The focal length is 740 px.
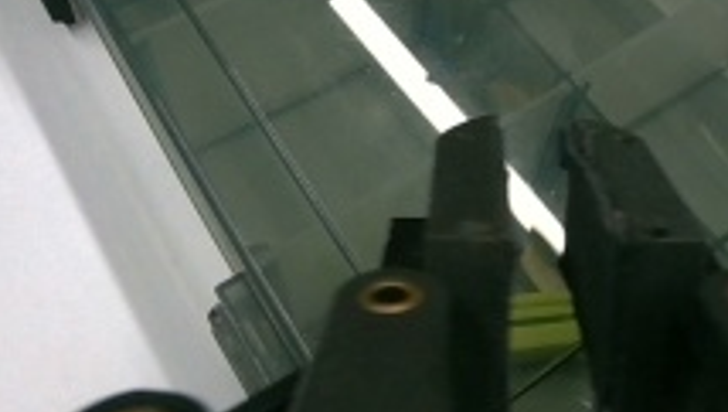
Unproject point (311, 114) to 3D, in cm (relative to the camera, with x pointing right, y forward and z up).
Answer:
(-1.2, 17.6, 2.2)

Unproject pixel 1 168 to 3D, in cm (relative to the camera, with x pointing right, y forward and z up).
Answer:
(-7.7, 17.2, 0.9)

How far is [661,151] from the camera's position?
168mm

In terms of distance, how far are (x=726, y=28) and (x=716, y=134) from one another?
0.028 m

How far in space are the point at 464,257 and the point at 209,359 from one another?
0.092 meters

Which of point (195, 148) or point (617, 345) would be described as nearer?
point (617, 345)

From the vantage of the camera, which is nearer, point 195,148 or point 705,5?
point 705,5

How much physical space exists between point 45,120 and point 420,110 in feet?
0.277

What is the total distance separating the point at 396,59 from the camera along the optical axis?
18.1 cm

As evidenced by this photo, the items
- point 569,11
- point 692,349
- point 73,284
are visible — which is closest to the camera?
point 692,349

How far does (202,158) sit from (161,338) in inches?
1.58

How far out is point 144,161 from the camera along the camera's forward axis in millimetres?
172

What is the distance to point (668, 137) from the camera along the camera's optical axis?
0.558 ft

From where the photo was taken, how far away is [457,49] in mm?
168

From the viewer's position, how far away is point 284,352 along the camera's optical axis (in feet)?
0.302

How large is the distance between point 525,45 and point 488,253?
6.9cm

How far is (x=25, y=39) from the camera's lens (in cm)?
18.7

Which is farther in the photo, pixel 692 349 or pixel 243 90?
pixel 243 90

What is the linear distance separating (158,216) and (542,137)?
8.6 cm

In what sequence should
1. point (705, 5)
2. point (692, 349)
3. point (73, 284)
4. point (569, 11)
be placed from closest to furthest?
point (692, 349)
point (705, 5)
point (73, 284)
point (569, 11)

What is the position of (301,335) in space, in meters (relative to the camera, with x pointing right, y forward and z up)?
(-0.007, 0.091, -0.015)

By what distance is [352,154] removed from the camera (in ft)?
0.560

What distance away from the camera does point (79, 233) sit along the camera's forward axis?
165 mm
